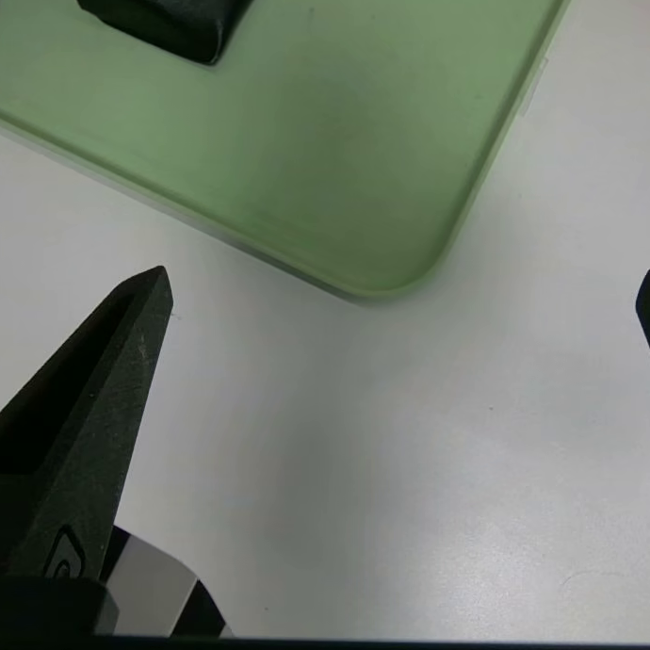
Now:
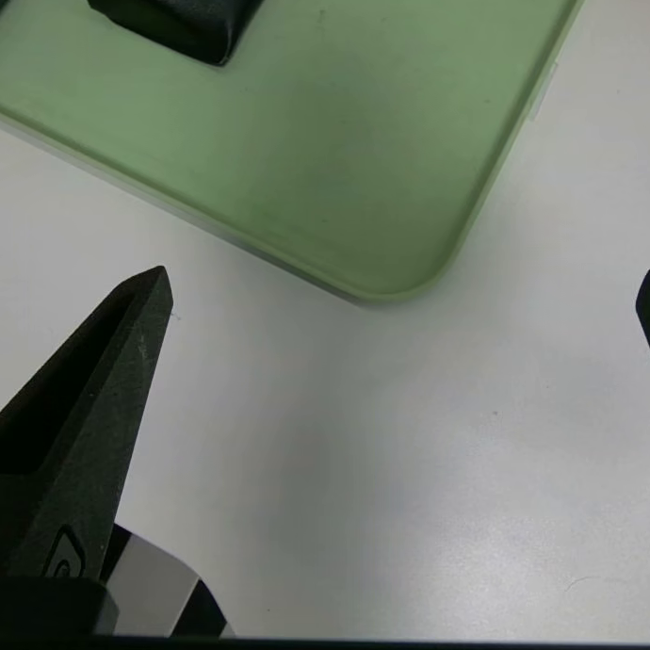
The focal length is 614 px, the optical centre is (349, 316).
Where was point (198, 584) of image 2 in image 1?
[196, 585]
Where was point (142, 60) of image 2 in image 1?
[134, 61]
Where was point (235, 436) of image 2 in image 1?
[231, 435]
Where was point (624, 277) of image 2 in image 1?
[623, 277]
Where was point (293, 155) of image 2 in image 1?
[285, 154]
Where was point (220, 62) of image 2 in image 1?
[211, 61]
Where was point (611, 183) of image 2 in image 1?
[604, 177]
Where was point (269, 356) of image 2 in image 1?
[264, 355]
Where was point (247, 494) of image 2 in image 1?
[244, 493]
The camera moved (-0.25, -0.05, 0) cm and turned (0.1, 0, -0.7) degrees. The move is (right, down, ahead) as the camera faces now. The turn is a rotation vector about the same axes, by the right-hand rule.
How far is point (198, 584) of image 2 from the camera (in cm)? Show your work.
Same point in image 1: (196, 585)
Lens distortion: small
Corrected for the turn = (196, 585) rotated by (-0.1, 0, 0.7) degrees = (193, 584)
Disparity in x = 193 - 198 = -5 px, too small to triangulate
Estimated depth: about 27.6 cm
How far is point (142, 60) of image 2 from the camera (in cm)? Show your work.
Same point in image 1: (134, 61)
Lens distortion: small
Corrected for the turn = (134, 61) rotated by (-0.1, 0, 0.7) degrees = (137, 60)
Disparity in x = 137 - 142 = -5 px, too small to triangulate
Estimated depth: about 29.6 cm
